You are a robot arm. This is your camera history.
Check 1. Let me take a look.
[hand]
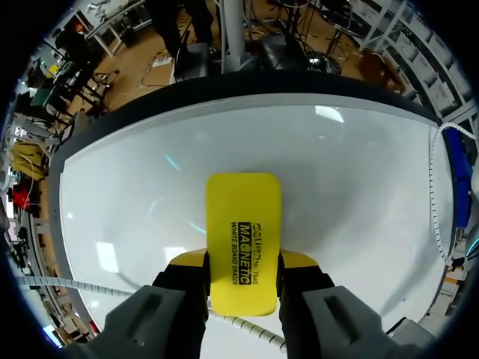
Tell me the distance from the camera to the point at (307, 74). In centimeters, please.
14.2 cm.

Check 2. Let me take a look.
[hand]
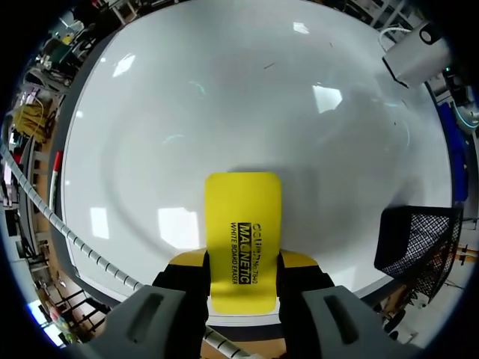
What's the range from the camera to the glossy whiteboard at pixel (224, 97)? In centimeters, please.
13.0 cm.

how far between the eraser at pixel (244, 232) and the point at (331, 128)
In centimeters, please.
12.2 cm.

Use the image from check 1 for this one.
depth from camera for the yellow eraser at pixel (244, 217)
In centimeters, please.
9.2 cm.

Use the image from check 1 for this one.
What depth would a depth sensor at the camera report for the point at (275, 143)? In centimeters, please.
13.1 cm.

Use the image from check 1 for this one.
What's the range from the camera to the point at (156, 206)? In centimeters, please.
12.9 cm.

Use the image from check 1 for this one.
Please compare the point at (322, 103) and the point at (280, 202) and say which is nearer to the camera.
The point at (280, 202).

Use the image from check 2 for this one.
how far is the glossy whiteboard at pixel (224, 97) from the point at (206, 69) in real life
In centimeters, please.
4.6 cm.

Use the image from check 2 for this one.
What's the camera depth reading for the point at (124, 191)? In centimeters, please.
12.6 cm.

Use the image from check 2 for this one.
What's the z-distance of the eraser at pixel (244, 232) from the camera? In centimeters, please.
9.0 cm.

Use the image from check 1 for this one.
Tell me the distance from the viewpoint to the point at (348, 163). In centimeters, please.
12.6 cm.

